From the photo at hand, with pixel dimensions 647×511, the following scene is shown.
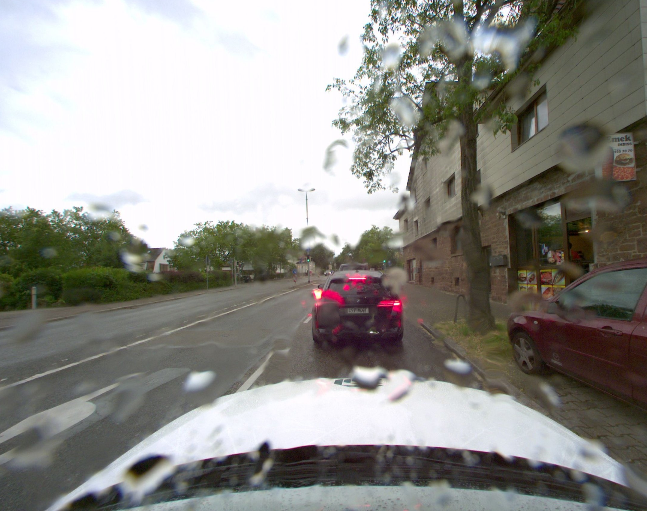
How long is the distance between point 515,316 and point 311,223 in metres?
29.6

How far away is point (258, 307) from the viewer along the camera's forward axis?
478 inches

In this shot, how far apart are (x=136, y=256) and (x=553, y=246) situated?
157 feet

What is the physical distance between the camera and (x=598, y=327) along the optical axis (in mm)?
2410

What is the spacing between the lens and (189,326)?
8554mm

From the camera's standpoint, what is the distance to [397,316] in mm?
5265

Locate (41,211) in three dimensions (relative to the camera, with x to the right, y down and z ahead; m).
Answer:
(-51.95, -7.90, 60.70)

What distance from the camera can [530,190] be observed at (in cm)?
799

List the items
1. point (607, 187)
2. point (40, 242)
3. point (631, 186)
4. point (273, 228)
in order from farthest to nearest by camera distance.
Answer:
point (273, 228) > point (40, 242) > point (607, 187) > point (631, 186)

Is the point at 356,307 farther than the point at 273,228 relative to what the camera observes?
No

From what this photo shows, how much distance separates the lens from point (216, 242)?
53976 millimetres

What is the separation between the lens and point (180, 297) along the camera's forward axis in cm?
2100

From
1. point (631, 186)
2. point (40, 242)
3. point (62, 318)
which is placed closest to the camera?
point (631, 186)

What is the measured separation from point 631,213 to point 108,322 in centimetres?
1459

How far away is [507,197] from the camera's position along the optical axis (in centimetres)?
918

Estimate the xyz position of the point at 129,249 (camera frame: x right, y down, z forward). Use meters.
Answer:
(-25.66, -0.65, 42.23)

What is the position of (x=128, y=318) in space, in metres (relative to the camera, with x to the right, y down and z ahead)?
(-6.88, 2.25, 11.12)

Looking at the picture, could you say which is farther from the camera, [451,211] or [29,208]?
[29,208]

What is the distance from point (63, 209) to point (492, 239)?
67824 mm

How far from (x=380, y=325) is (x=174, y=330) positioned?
5.62 meters

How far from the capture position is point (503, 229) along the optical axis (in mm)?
9514

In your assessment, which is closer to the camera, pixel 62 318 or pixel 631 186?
pixel 631 186

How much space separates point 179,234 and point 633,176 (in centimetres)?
6057
